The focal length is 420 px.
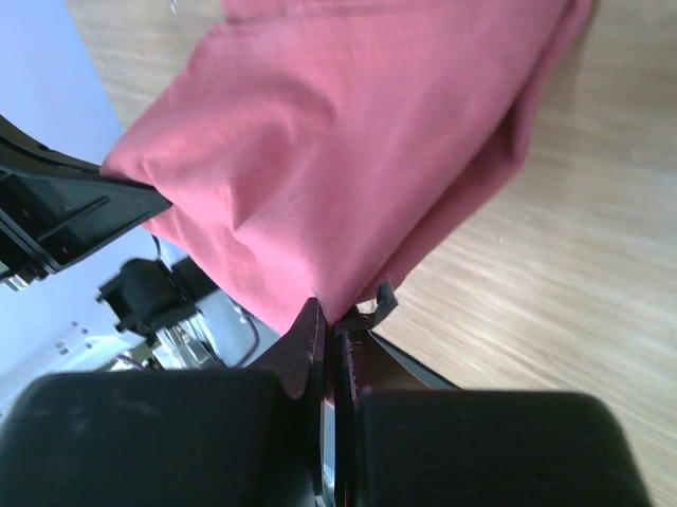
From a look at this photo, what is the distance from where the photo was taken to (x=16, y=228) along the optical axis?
24.5 centimetres

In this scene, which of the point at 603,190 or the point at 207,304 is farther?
the point at 207,304

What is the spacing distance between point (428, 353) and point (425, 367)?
0.079ft

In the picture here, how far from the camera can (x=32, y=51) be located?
0.583 metres

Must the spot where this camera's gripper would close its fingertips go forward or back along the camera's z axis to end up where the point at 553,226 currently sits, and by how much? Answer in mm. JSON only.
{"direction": "forward", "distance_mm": 43}

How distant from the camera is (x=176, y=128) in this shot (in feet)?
0.811

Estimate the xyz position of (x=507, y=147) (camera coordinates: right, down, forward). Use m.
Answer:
(0.071, -0.045, 0.175)

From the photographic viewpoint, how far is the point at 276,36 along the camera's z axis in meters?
0.243

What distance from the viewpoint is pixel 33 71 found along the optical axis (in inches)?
23.33

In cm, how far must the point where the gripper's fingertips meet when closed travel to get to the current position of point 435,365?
20.9

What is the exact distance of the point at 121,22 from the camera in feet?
1.453

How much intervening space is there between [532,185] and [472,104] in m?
0.058

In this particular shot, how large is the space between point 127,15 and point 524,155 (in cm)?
43.6

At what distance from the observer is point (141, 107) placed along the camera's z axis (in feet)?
1.747

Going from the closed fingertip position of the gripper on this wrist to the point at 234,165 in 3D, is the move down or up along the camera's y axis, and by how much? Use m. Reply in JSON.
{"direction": "up", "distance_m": 0.064}

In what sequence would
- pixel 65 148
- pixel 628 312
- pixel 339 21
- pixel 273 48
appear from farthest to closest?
pixel 65 148, pixel 273 48, pixel 339 21, pixel 628 312

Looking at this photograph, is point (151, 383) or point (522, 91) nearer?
point (151, 383)

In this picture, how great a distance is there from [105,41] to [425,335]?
0.520 metres

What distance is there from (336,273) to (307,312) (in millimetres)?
21

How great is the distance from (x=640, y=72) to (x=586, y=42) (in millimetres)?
21

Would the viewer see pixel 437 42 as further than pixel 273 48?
No

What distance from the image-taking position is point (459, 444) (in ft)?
0.102

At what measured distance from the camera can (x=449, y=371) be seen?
1.041 feet

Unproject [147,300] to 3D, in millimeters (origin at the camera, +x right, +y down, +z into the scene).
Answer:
(-228, 56, 489)

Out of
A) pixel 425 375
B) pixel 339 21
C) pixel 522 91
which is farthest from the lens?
pixel 425 375

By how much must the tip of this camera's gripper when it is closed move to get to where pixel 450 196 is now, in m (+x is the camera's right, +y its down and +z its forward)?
(0.048, -0.041, 0.021)

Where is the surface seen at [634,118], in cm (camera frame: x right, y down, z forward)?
(10.6, -4.8, 14.7)
